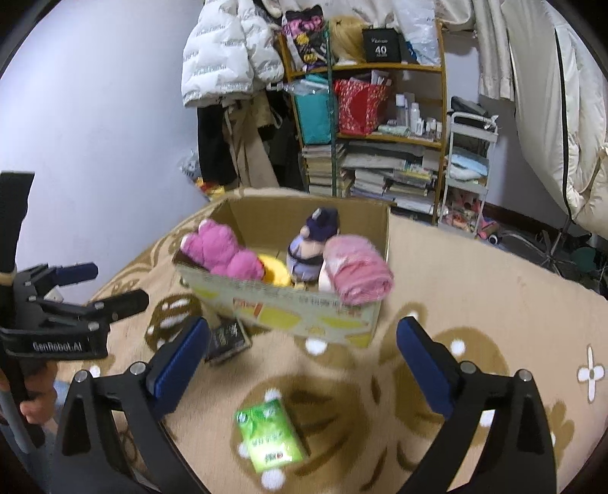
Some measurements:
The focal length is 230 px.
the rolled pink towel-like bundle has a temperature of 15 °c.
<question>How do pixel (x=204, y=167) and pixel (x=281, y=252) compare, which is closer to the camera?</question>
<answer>Pixel (x=281, y=252).</answer>
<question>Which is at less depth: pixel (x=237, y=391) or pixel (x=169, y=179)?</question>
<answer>Pixel (x=237, y=391).</answer>
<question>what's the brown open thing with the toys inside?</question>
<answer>a cardboard box</answer>
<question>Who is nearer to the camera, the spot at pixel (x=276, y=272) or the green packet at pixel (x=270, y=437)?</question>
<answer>The green packet.</answer>
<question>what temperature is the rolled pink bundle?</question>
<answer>15 °c</answer>
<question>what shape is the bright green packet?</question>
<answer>rectangular</answer>
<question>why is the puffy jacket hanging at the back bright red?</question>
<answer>it isn't red, the puffy jacket is white.</answer>
